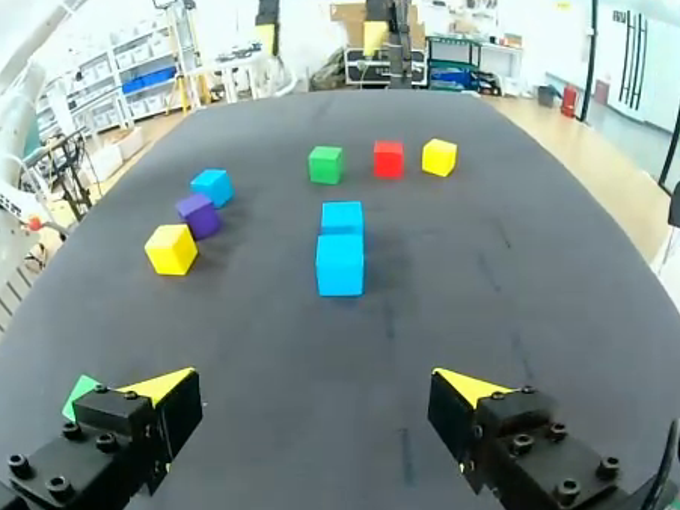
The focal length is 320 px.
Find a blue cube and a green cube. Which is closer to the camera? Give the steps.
Blue cube: at (338, 251), depth ≈ 20.6 cm
Green cube: at (324, 159), depth ≈ 31.5 cm
Depths: 20.6 < 31.5
Answer: blue cube
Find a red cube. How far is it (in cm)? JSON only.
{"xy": [388, 153], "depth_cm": 31.7}
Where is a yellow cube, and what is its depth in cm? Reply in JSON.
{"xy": [171, 249], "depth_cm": 22.6}
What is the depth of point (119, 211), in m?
0.34
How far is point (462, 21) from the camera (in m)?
3.12
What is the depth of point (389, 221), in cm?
27.7
